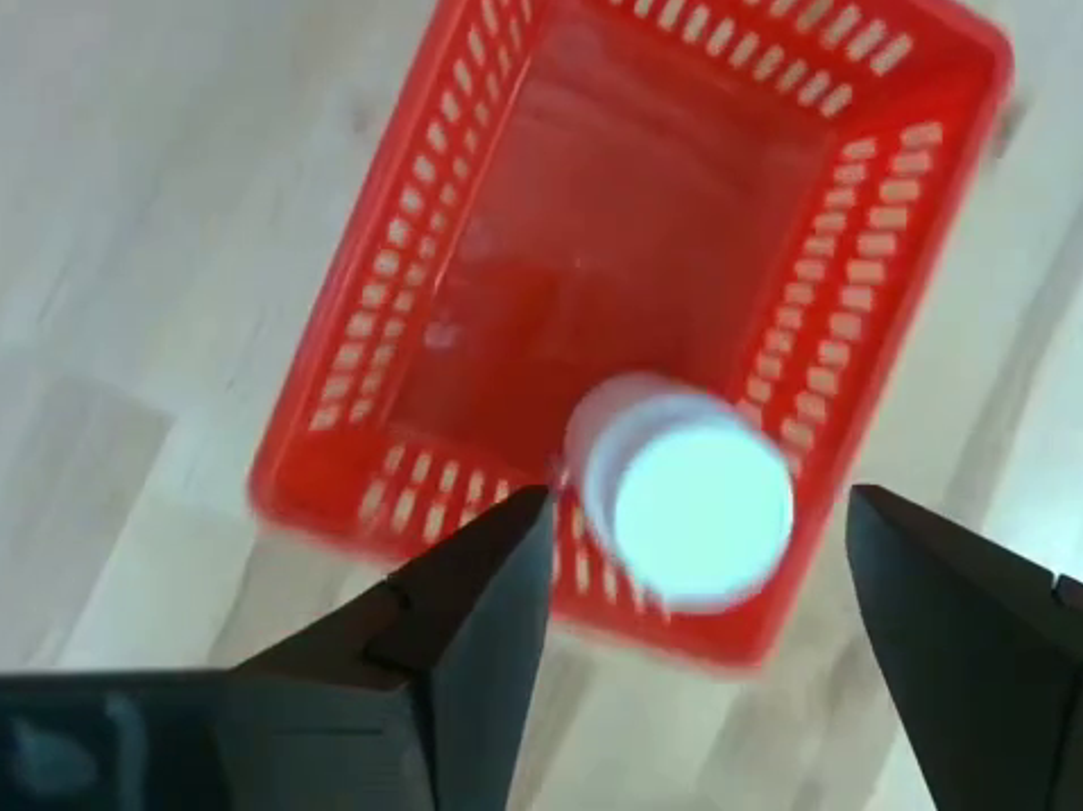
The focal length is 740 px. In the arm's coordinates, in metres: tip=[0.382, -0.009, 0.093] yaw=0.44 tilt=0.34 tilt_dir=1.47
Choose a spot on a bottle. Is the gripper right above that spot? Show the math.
Bottle: at (683, 499)
Going straight down, the gripper lands at: (677, 491)
Gap right in the picture ≈ 0.000 m
Gap up in the picture ≈ -0.001 m
Picture right, in the arm's axes = (cos(yaw), sin(yaw)) = (cos(0.44), sin(0.44)) = (0.905, 0.426)
Picture up, in the arm's axes = (-sin(yaw), cos(yaw)) = (-0.426, 0.905)
Move = gap right * picture right + gap up * picture up = 0.000 * (0.905, 0.426) + (-0.001) * (-0.426, 0.905) = (0.000, -0.001) m
Goal = tip + move = (0.382, -0.009) + (0.000, -0.001) = (0.382, -0.010) m
Length of the move = sqrt(0.000^2 + (-0.001)^2) = 0.001 m
Lined up (within 0.02 m)? 0.001 < 0.02, so yes
